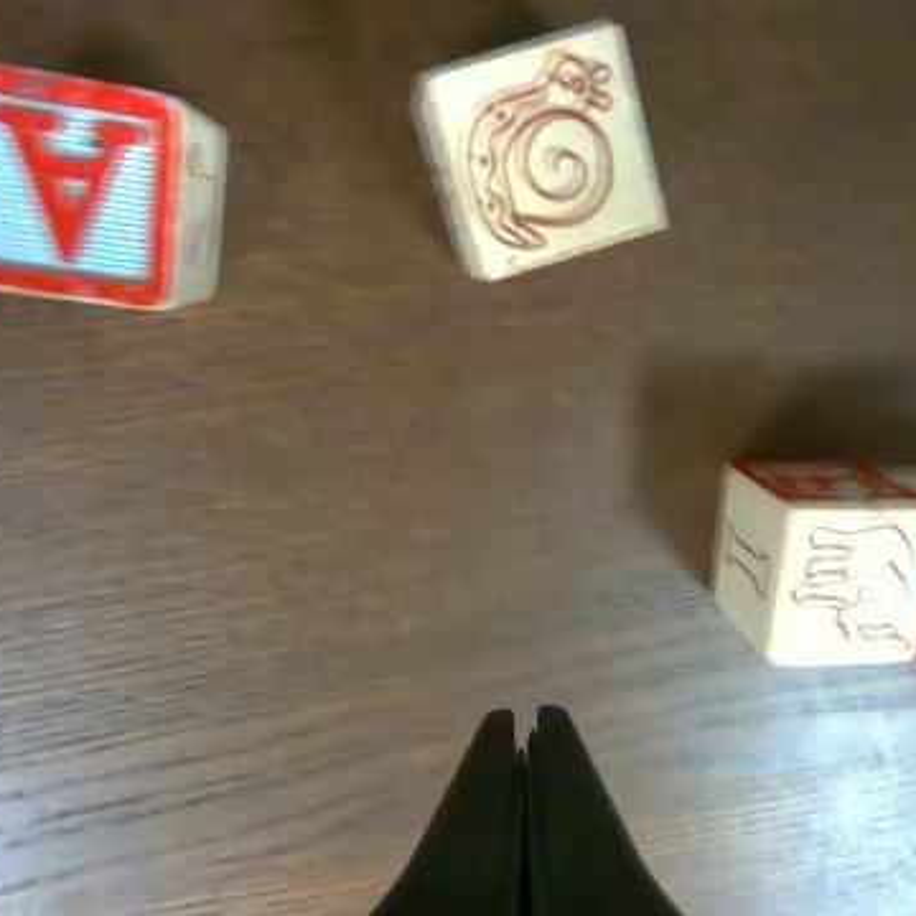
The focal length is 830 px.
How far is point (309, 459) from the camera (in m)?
0.159
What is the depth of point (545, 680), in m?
0.179
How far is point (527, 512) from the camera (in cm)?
16.8
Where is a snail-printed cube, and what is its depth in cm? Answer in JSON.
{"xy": [527, 113], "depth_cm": 12.0}
